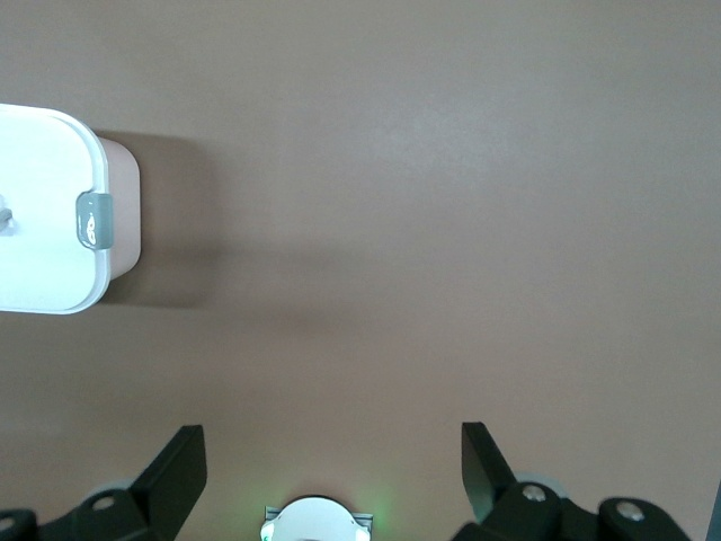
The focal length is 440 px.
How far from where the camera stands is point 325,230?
0.651m

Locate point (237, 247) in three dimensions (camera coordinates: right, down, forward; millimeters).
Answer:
(-190, -38, 658)

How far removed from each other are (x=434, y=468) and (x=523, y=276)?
35.3 centimetres

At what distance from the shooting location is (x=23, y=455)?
735 mm

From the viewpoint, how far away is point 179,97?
24.22 inches

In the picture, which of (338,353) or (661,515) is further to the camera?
(338,353)

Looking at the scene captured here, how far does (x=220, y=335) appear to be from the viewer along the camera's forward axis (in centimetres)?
68.7

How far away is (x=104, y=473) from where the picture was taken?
2.429 ft

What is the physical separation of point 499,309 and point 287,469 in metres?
0.441

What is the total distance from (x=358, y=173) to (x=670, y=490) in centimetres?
74.3

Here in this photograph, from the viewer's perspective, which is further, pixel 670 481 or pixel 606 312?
pixel 670 481

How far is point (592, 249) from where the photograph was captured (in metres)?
0.651

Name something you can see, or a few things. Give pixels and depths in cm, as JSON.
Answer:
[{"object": "box", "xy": [46, 213], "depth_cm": 49.4}]

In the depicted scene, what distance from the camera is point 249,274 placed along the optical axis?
66.6cm

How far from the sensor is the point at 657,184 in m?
0.630

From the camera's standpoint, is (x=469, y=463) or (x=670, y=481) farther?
(x=670, y=481)

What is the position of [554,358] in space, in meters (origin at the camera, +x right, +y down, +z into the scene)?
(0.303, 0.137, 0.687)

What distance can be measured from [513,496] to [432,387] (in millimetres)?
615
